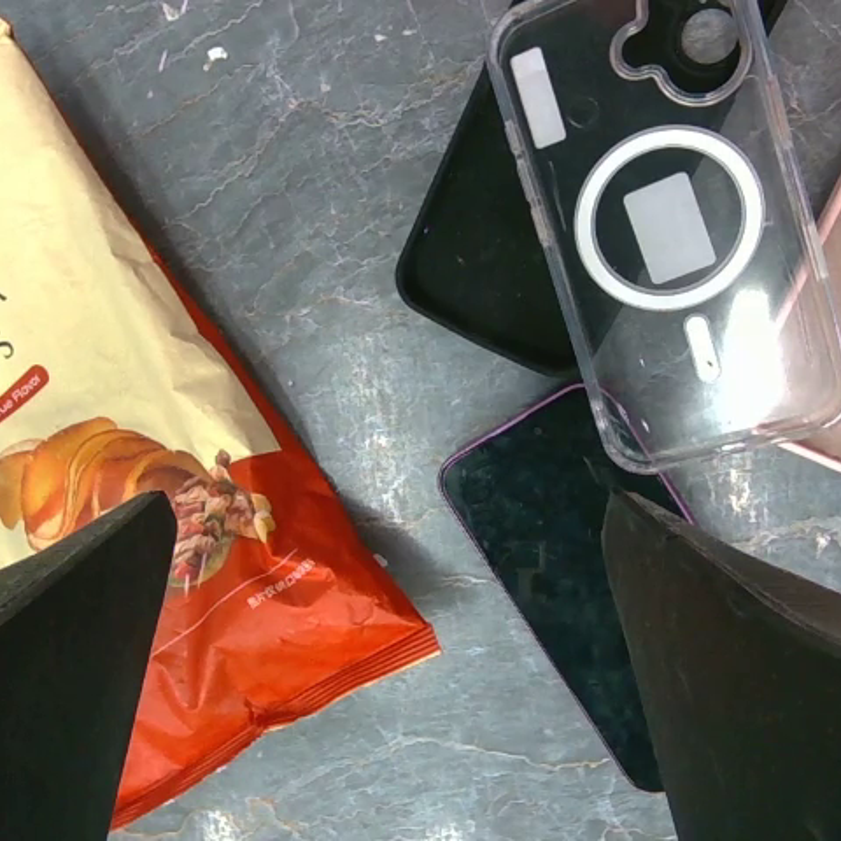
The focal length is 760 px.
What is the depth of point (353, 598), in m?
0.271
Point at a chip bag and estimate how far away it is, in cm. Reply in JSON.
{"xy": [20, 375], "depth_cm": 30.1}
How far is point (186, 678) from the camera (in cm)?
30.1
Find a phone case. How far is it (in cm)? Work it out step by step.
Pixel: (649, 141)
Edges: (545, 250), (799, 184)
Apparent size = sqrt((799 - 545)**2 + (250 - 184)**2) = 262 px
True size ~ 7.7 cm
Depth = focal length * true size / apparent size = 760 * 7.7 / 262 = 22.3 cm
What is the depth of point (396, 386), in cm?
28.5
